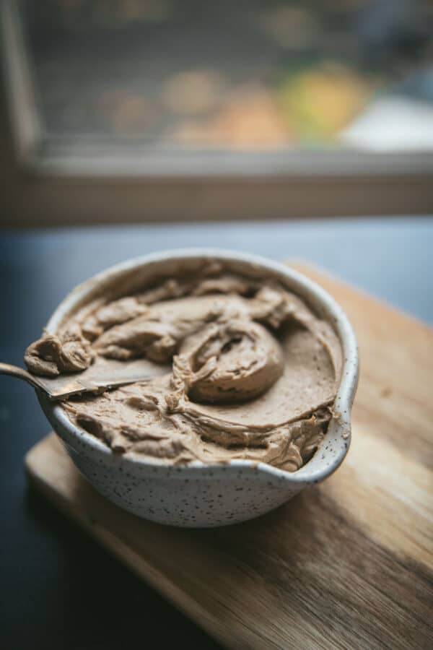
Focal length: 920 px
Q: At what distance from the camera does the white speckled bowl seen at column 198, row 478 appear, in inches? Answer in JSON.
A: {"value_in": 14.7}
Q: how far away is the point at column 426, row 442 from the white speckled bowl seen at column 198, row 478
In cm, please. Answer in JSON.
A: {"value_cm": 14.9}
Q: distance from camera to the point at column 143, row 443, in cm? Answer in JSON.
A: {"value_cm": 38.1}
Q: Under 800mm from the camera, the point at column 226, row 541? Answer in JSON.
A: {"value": true}
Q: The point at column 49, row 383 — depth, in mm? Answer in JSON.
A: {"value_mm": 406}
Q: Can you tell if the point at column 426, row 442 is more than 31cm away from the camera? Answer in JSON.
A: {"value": true}
